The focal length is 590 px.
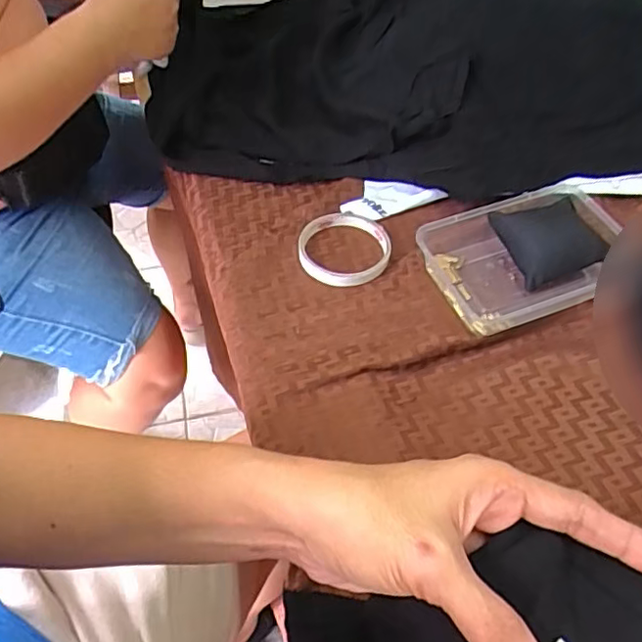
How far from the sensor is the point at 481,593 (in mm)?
225

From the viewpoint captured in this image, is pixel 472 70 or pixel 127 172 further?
pixel 127 172

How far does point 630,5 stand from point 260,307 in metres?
0.49

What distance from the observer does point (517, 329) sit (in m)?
0.51

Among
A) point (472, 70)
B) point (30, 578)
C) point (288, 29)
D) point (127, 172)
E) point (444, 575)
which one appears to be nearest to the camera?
point (444, 575)

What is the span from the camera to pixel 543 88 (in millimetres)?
599

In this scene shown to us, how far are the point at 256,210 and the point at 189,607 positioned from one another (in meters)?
0.36

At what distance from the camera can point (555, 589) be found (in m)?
0.24

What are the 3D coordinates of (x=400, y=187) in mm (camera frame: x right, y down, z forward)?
(81, -136, 603)

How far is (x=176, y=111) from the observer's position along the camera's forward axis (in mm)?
675

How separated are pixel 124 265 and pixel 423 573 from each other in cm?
66.5

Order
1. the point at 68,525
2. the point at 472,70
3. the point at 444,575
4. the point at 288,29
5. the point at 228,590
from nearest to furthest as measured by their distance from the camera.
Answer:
1. the point at 444,575
2. the point at 68,525
3. the point at 228,590
4. the point at 472,70
5. the point at 288,29

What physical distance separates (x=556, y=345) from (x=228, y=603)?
36.3cm

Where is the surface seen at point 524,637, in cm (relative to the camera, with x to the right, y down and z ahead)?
(7.6, 11.9, 22.3)

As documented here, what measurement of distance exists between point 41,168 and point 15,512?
18.59 inches

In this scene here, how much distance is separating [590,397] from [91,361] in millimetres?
572

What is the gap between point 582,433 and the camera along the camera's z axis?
466 mm

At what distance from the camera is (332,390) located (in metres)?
0.47

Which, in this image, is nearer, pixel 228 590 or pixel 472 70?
pixel 228 590

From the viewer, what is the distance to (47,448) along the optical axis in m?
0.30

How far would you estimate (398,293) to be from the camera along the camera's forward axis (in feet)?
1.73

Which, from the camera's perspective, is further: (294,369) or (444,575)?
(294,369)

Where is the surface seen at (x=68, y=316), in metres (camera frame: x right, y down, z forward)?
(-0.309, -0.005, 0.726)
